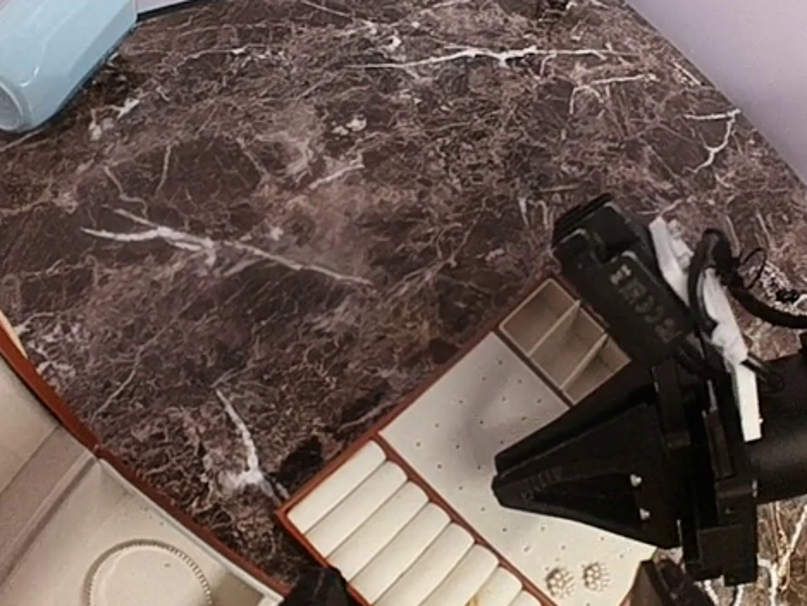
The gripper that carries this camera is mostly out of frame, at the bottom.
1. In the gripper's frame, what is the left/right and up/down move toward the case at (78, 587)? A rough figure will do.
left 0.18 m, down 0.11 m
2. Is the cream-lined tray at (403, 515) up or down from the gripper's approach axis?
down
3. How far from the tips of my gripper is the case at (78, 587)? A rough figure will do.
about 0.21 m
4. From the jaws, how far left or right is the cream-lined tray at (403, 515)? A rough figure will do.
left 0.04 m
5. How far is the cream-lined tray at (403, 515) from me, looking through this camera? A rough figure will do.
about 0.25 m
